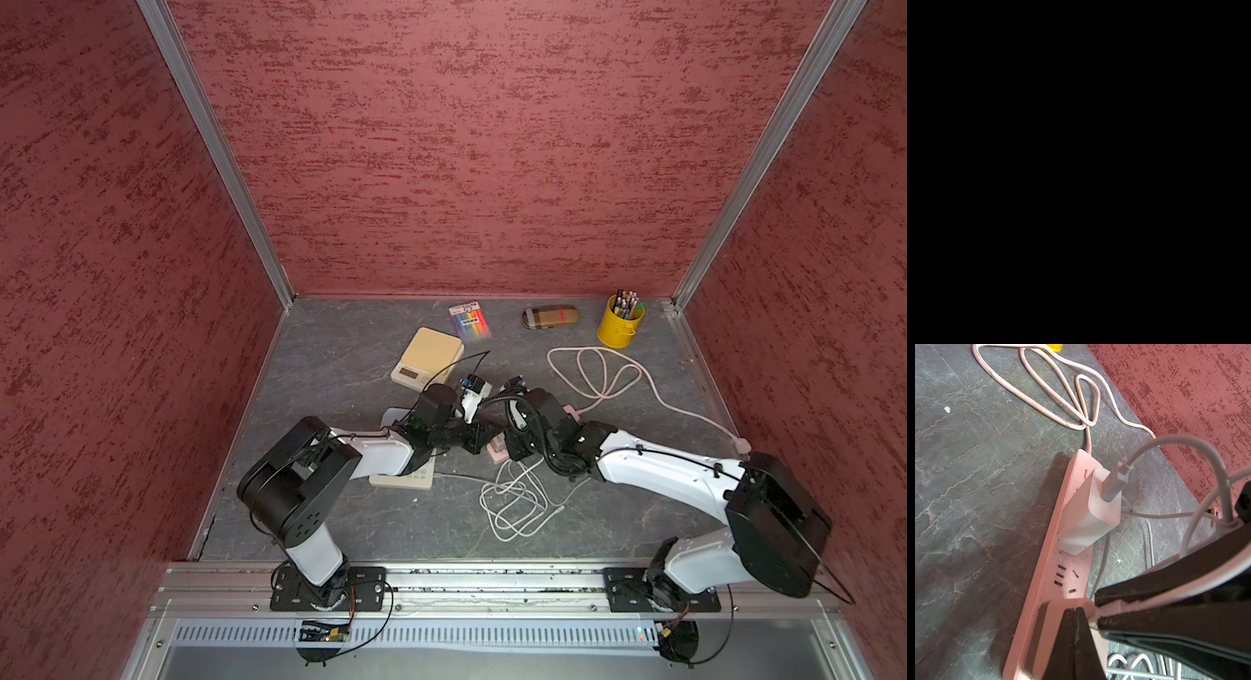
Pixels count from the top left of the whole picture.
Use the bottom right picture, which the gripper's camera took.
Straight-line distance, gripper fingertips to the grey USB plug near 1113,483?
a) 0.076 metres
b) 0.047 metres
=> a) 0.076 metres
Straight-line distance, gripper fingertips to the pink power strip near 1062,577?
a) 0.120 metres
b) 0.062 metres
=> b) 0.062 metres
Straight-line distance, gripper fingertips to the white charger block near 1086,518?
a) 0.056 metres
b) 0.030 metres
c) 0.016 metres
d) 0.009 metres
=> a) 0.056 metres
